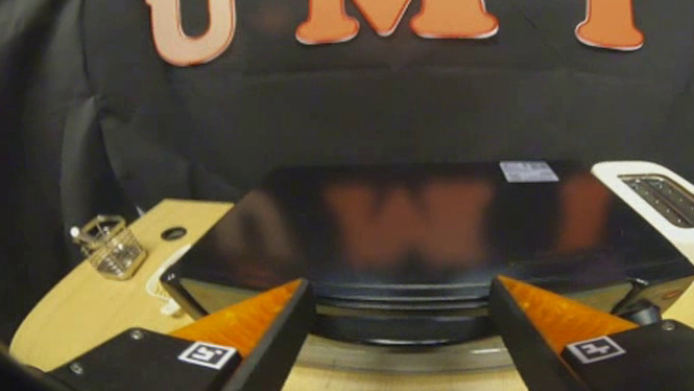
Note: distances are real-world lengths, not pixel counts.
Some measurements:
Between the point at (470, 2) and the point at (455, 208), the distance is 401mm.
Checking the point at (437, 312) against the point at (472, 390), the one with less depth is the point at (437, 312).
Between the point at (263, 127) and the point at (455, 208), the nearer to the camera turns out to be the point at (455, 208).
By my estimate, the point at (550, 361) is 77mm from the camera.
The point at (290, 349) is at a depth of 121mm.
